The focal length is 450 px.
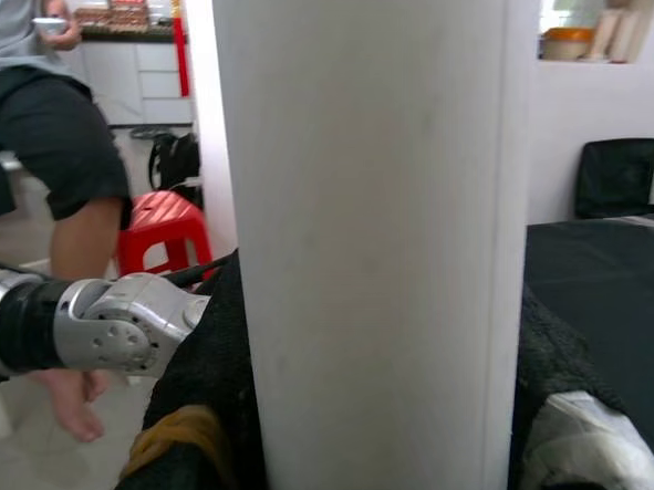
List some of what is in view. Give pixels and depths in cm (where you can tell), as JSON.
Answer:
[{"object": "red stool", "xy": [161, 231]}, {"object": "person", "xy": [43, 114], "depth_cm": 92.6}, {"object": "leg", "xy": [375, 238], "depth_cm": 5.7}]

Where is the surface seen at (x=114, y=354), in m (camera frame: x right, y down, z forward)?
(-0.120, 0.062, 0.248)

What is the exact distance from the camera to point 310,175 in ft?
0.188

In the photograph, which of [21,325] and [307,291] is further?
[21,325]

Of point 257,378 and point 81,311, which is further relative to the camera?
point 81,311

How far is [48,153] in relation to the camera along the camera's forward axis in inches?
36.52

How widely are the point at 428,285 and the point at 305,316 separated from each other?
1.7cm

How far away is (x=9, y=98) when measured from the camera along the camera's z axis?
921mm

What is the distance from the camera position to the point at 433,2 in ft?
0.165

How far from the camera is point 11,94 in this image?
0.926 m

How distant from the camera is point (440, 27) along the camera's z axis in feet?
0.168

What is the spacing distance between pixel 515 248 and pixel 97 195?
1043 millimetres

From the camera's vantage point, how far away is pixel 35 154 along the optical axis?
36.48 inches

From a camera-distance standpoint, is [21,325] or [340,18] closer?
[340,18]

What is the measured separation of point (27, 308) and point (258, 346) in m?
0.262

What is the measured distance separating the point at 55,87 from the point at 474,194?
112.5 cm

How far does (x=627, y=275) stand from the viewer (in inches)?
19.29

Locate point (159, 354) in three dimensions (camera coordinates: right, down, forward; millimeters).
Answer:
(-95, 63, 252)
